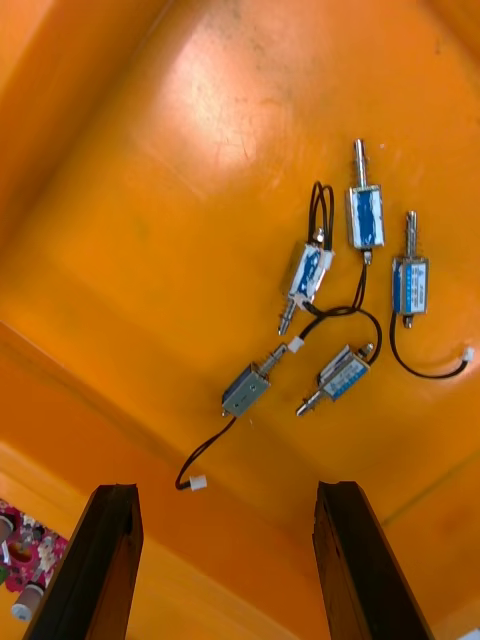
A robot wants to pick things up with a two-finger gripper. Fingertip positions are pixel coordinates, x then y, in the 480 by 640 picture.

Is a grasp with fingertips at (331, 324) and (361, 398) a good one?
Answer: Yes

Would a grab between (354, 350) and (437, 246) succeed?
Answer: No

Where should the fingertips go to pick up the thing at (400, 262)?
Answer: [[311, 325], [408, 371]]

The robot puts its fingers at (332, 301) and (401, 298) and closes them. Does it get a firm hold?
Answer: No

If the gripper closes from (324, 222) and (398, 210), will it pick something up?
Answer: Yes

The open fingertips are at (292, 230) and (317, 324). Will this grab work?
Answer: No

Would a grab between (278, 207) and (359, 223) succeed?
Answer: No

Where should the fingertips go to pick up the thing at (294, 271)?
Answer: [[268, 276], [339, 288]]

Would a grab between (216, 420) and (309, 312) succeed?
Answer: No

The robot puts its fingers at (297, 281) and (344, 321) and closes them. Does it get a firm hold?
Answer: No

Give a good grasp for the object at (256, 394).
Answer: [[238, 349], [285, 384]]

